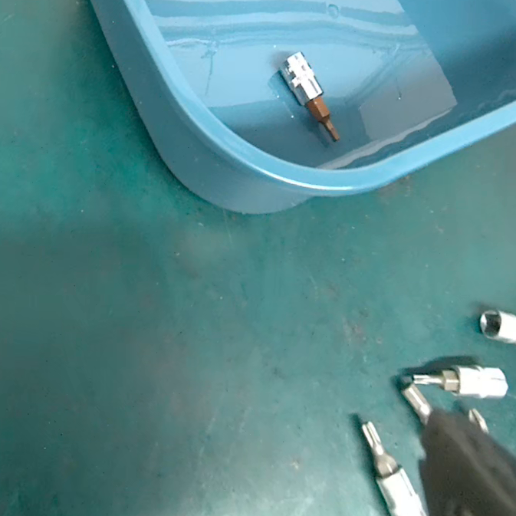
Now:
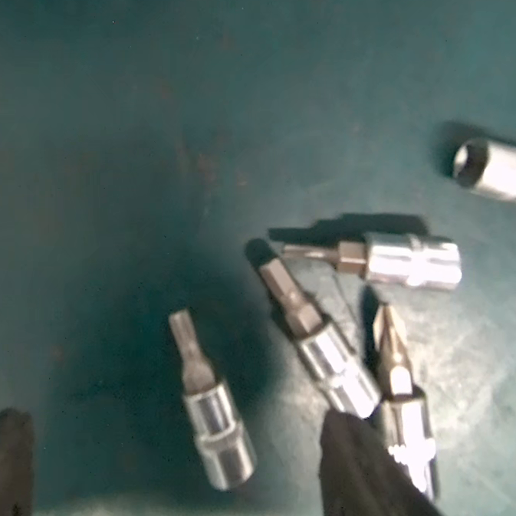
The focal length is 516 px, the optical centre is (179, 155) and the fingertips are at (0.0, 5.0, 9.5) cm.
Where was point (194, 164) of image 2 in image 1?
[353, 332]
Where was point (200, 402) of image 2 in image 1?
[388, 486]
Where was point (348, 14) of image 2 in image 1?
[412, 246]
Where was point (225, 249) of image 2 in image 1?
[380, 383]
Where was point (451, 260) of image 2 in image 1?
[500, 377]
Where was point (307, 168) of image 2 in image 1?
[411, 331]
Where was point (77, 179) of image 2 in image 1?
[294, 343]
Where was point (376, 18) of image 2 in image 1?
[425, 247]
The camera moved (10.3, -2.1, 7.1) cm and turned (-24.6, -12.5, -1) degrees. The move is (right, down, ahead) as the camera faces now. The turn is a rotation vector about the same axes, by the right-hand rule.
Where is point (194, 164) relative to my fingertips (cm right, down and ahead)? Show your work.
In image 1: (353, 332)
Lens distortion: small
With the camera's turn undone = (353, 332) rotated by (24.6, 12.5, 1) degrees = (476, 113)
Disparity in x = 476 − 194 = 282 px
Pixels from centre = 476 − 179 = 297 px
Depth = (focal length × move right − pixels from centre × move ahead) ÷ disparity = (516 × 10.3 − 297 × 7.1) ÷ 282 = (5314.8 − 2108.7) ÷ 282 = 3206.1 ÷ 282 = 11.4 cm
Right of the camera = (x − centre x) × depth ÷ focal length = (194 − 179) × 11.4 ÷ 516 = 0.3 cm
Down from the camera = (y − centre y) × depth ÷ focal length = (164 − 155) × 11.4 ÷ 516 = 0.2 cm
From the fingertips = (right, down, depth) − fingertips = (0.3, 0.2, 11.4) − (0.0, 5.0, 9.5) = (0.3, -4.8, 1.9) cm
Is that point where the fingertips would close? no
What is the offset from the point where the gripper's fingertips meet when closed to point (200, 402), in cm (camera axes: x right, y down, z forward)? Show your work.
In image 1: (388, 486)
Lens distortion: small
With the camera's turn undone = (388, 486) rotated by (24.6, 12.5, 1) degrees = (482, 250)
Disparity in x = 482 − 200 = 282 px
Pixels from centre = 482 − 179 = 303 px
Depth = (focal length × move right − pixels from centre × move ahead) ÷ disparity = (516 × 10.3 − 303 × 7.1) ÷ 282 = (5314.8 − 2151.3) ÷ 282 = 3163.5 ÷ 282 = 11.2 cm
Right of the camera ≈ 0.5 cm
Down from the camera ≈ 5.0 cm
From the fingertips = (right, down, depth) − fingertips = (0.5, 5.0, 11.2) − (0.0, 5.0, 9.5) = (0.5, 0.0, 1.7) cm
Is that point where the fingertips would close? no
